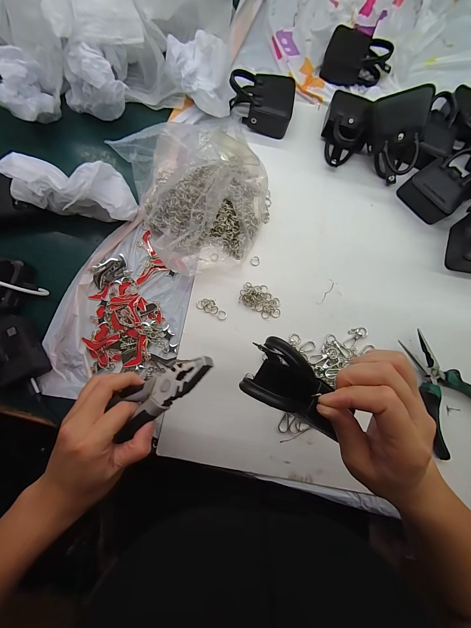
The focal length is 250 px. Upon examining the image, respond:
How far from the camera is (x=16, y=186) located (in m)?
0.315

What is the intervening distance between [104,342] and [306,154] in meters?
0.412

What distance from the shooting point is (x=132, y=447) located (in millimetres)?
230

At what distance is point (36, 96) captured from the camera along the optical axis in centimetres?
35.6

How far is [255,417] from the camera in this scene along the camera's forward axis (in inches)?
12.73

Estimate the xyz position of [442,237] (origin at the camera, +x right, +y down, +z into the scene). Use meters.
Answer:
(0.318, -0.117, 0.384)

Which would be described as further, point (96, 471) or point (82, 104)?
point (82, 104)

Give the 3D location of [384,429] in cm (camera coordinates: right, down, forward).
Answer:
(9.7, 7.5, 16.2)

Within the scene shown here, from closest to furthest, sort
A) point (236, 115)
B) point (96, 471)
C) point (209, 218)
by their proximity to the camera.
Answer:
point (96, 471) → point (209, 218) → point (236, 115)

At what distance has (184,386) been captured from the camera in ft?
0.750

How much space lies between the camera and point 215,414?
32.7 centimetres

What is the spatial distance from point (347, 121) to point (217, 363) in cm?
40.3

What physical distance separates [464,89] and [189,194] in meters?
0.465

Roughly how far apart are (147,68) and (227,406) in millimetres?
520

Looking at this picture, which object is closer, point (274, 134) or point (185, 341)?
point (185, 341)

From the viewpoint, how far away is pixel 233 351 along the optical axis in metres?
0.340

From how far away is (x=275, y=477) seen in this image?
31.1 cm

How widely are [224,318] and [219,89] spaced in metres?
0.340

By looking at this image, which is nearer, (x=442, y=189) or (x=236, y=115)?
(x=442, y=189)

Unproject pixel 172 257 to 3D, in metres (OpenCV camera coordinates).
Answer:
(-0.080, -0.072, 0.316)

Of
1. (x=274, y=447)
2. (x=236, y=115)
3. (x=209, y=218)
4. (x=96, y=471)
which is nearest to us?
(x=96, y=471)

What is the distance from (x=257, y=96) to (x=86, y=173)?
10.60 inches

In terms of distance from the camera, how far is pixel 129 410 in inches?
9.64
